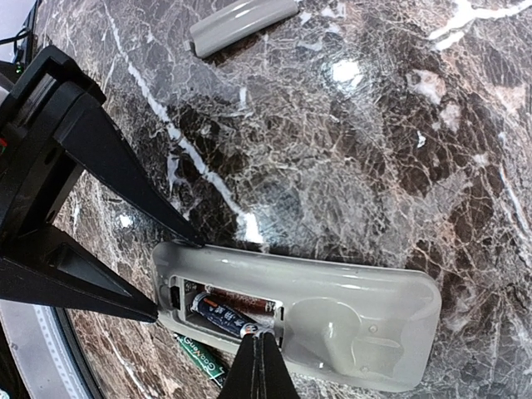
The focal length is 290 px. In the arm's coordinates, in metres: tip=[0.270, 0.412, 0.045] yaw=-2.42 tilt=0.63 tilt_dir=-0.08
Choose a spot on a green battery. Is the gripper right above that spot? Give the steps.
Green battery: pixel (196, 351)
Where the gripper would land: (273, 330)
Gap right in the picture ≈ -0.050 m
Gap up in the picture ≈ -0.031 m
Picture right, in the arm's axes = (cos(yaw), sin(yaw)) = (cos(-2.42), sin(-2.42)) = (-0.751, -0.661)
Picture up, in the arm's axes = (-sin(yaw), cos(yaw)) = (0.661, -0.751)
Move = gap right × picture right + gap up × picture up = -0.050 × (-0.751, -0.661) + (-0.031) × (0.661, -0.751) = (0.017, 0.056) m
Goal = tip + move = (0.270, 0.412) + (0.017, 0.056) = (0.287, 0.468) m
Distance to move = √(0.017² + 0.056²) = 0.059 m
Lined up (within 0.02 m)? 0.059 ≥ 0.02, so no
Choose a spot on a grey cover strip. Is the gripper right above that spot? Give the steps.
Grey cover strip: pixel (244, 17)
Where the gripper would land: (273, 330)
Gap right in the picture ≈ -0.018 m
Gap up in the picture ≈ 0.141 m
Picture right, in the arm's axes = (cos(yaw), sin(yaw)) = (cos(-2.42), sin(-2.42)) = (-0.751, -0.661)
Picture up, in the arm's axes = (-sin(yaw), cos(yaw)) = (0.661, -0.751)
Move = gap right × picture right + gap up × picture up = -0.018 × (-0.751, -0.661) + 0.141 × (0.661, -0.751) = (0.107, -0.094) m
Goal = tip + move = (0.270, 0.412) + (0.107, -0.094) = (0.377, 0.318) m
Distance to move = √(0.107² + (-0.094)²) = 0.142 m
Lined up (within 0.02 m)? 0.142 ≥ 0.02, so no
